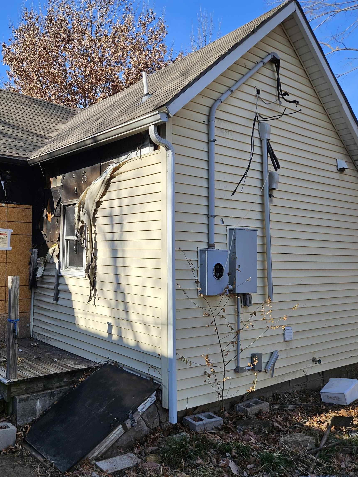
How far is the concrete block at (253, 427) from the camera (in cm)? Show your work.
Edges: (236, 425), (271, 427)
True size ~ 36.4 cm
Size in pixels = sqrt((271 - 236)**2 + (427 - 425)**2) = 35 px
Focal length ~ 420 px
Distance = focal length * true size / size in pixels = 420 * 36.4 / 35 = 436.8 cm
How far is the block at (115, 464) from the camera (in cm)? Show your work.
Edges: (100, 468), (138, 457)
True size ~ 36.8 cm
Size in pixels = sqrt((138 - 100)**2 + (468 - 457)**2) = 40 px
Distance = focal length * true size / size in pixels = 420 * 36.8 / 40 = 386.4 cm
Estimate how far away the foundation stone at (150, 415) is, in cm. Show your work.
Edges: (147, 409), (158, 426)
True size ~ 20.9 cm
Size in pixels = sqrt((158 - 147)**2 + (426 - 409)**2) = 20 px
Distance = focal length * true size / size in pixels = 420 * 20.9 / 20 = 438.9 cm
